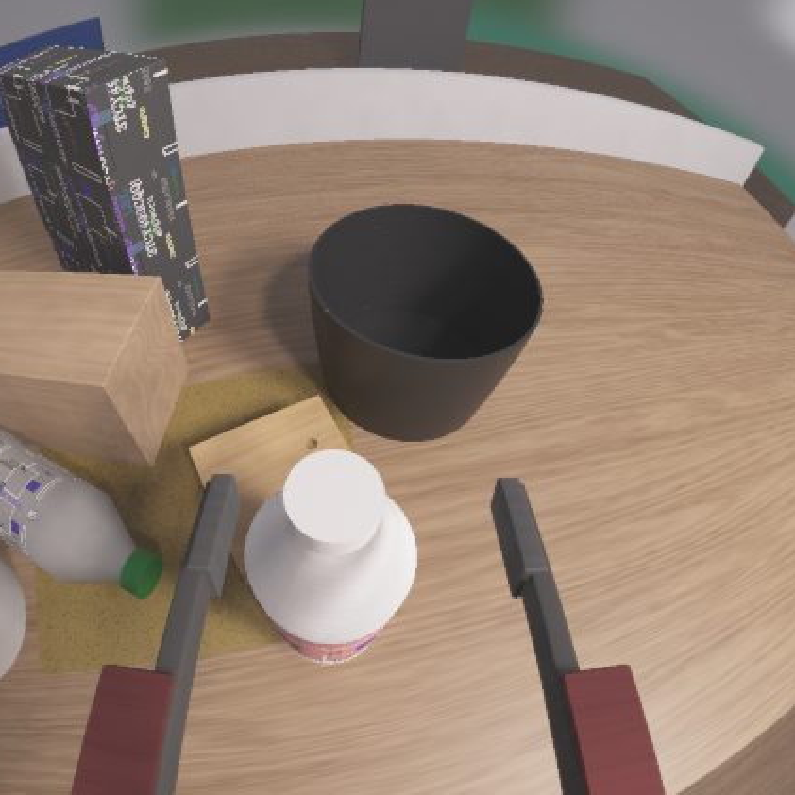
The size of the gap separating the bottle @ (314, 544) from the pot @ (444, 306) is 4 inches.
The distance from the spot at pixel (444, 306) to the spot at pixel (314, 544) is 13 inches.
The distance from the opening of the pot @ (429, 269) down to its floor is 4 inches.
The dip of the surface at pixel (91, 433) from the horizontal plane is 90°.
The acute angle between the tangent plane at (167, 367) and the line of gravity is 0°.
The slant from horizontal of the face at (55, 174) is 90°.
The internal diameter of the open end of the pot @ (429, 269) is 6 inches.
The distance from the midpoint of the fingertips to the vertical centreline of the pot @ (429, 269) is 8 inches.
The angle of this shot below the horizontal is 54°.
